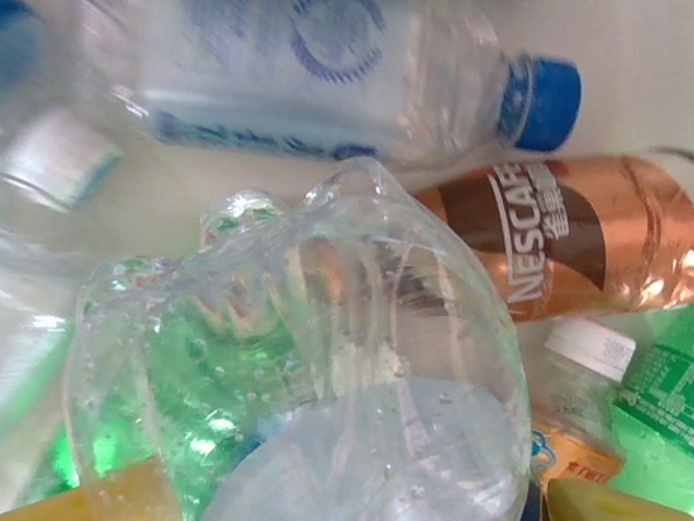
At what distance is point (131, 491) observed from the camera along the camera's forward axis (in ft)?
0.233

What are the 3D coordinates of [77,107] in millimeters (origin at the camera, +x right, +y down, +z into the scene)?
(-80, -45, 178)

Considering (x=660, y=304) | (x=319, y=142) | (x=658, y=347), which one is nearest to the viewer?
(x=319, y=142)

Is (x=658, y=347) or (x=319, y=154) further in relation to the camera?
(x=658, y=347)

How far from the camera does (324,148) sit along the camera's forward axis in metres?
0.178

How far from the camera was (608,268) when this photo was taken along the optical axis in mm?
190

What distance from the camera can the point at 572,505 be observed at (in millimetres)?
79

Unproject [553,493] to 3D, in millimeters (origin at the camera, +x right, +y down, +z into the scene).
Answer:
(31, 35, 85)

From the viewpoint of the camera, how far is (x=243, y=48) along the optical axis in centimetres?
17.8

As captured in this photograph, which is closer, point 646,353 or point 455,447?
point 455,447

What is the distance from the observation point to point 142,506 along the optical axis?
70mm

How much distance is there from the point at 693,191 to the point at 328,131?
0.119 meters

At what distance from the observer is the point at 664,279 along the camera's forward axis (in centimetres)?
19.2

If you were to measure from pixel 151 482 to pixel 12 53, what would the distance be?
154 mm

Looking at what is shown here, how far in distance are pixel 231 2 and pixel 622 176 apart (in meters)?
0.135

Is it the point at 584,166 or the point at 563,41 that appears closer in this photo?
the point at 584,166

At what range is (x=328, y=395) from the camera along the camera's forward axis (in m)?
0.077

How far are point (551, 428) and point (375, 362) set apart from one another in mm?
149

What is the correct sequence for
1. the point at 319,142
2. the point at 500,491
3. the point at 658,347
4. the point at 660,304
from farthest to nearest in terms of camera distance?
the point at 658,347 > the point at 660,304 > the point at 319,142 > the point at 500,491

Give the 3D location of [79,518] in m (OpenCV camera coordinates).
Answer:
(-0.034, 0.033, 0.073)

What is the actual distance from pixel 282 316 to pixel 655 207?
156mm

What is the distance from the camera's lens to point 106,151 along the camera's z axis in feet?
0.597
